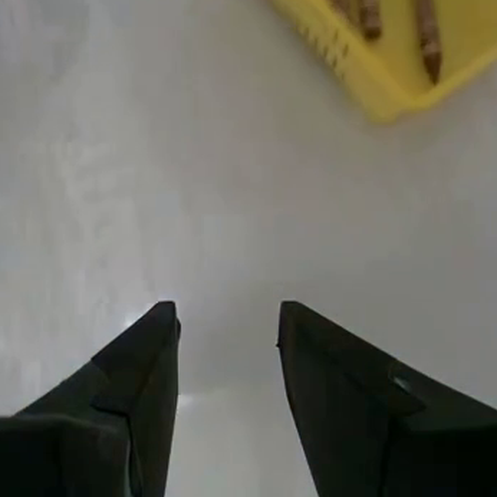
[request] Is it an upward or downward move in the gripper's image to point at the yellow tray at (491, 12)? Tell me briefly.
[reply] Looks like up.
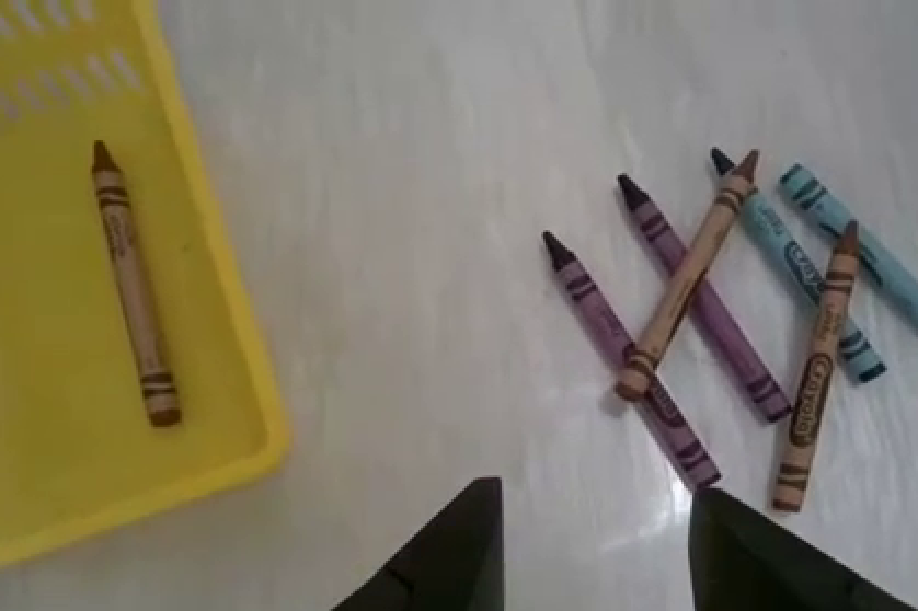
[request] Is it an upward or downward move in the gripper's image to point at the teal-blue crayon at (800, 185)? Tell me briefly.
[reply] Looks like up.
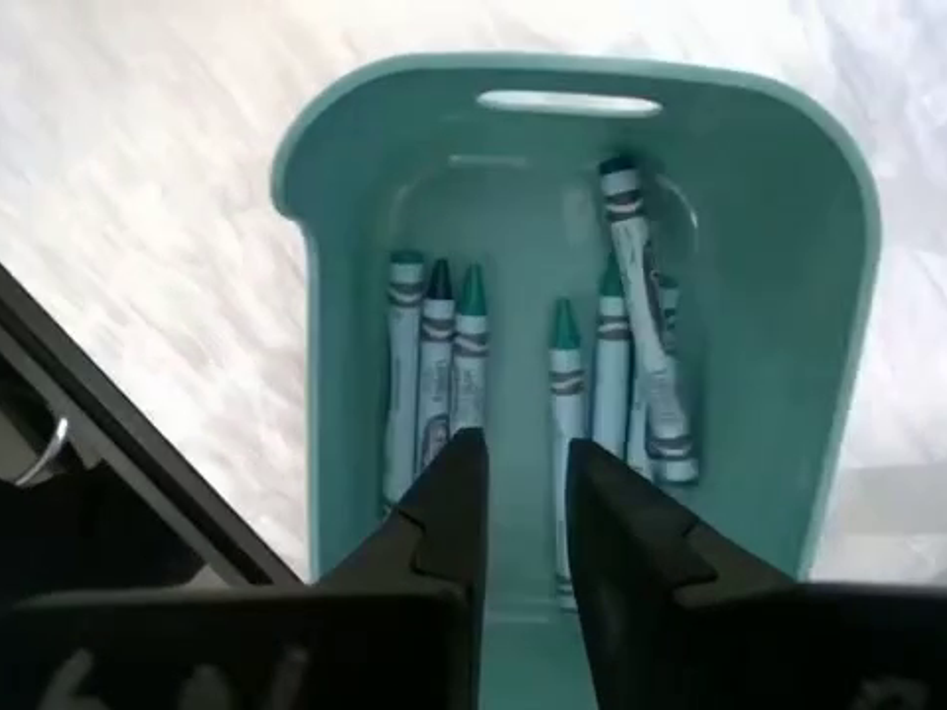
[request] Is it an upward or downward move in the gripper's image to point at the teal tray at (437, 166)? Tell me briefly.
[reply] Looks like up.
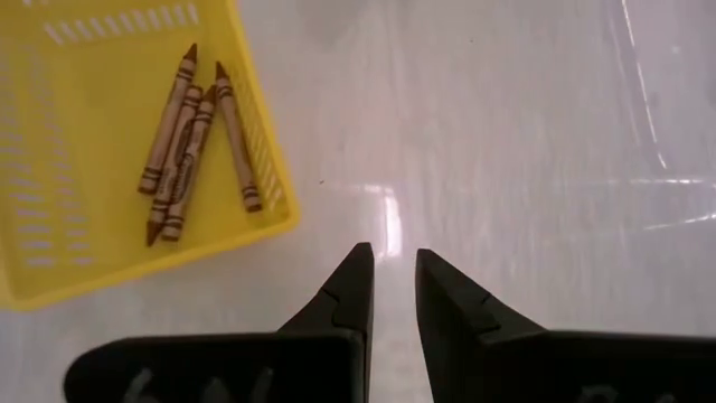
[request] Is it an upward or downward move in the gripper's image to point at the yellow tray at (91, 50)? Tell me briefly.
[reply] Looks like up.
